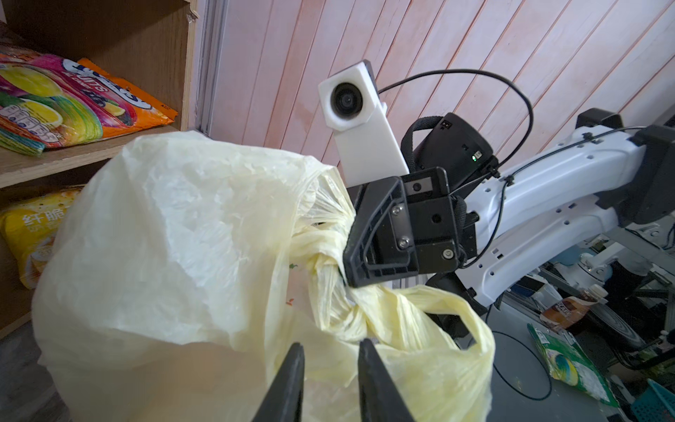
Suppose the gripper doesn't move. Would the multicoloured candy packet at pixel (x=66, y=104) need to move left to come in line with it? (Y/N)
N
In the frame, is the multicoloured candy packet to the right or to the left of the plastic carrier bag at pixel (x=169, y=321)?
Left
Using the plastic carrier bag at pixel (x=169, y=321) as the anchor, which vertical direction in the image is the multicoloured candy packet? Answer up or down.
Up
